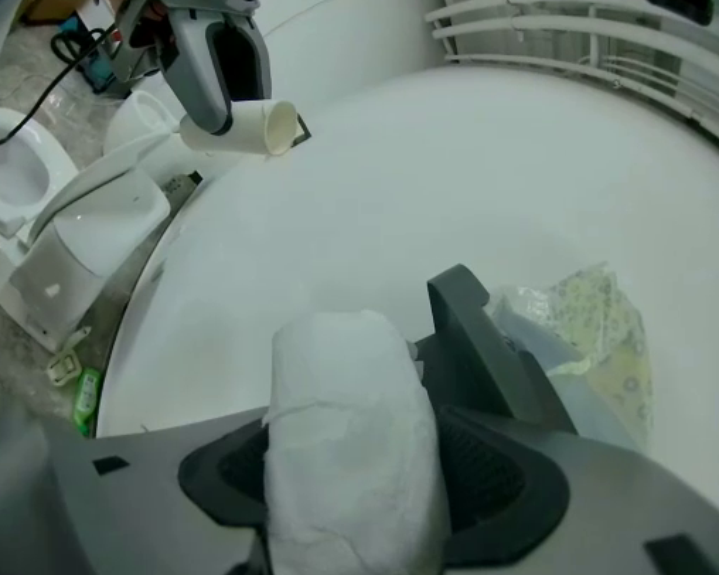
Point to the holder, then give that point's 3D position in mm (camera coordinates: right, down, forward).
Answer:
(473, 337), at (51, 22, 88)

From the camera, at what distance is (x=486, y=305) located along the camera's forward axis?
3.76 inches

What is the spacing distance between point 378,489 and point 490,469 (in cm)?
3.5

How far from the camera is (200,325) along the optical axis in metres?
0.346

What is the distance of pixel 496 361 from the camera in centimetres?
7.8

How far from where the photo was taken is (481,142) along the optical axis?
0.346 m

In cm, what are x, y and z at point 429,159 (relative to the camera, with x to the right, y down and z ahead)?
(13.0, -24.4, 36.3)

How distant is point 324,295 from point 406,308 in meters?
0.107

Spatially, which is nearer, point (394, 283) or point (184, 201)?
point (394, 283)

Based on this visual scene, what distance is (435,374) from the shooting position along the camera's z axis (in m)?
0.165

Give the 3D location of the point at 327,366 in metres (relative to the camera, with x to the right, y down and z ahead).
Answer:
(-0.011, 0.028, 0.072)

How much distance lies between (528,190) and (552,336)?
0.287 meters

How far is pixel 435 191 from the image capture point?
0.304 metres

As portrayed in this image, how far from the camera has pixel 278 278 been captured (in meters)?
0.326

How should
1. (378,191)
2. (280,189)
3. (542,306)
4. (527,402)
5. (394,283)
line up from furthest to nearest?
(280,189), (378,191), (394,283), (542,306), (527,402)

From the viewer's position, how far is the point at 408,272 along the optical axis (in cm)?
24.1

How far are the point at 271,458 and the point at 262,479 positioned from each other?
0.039 feet

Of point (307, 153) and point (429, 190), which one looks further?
point (307, 153)
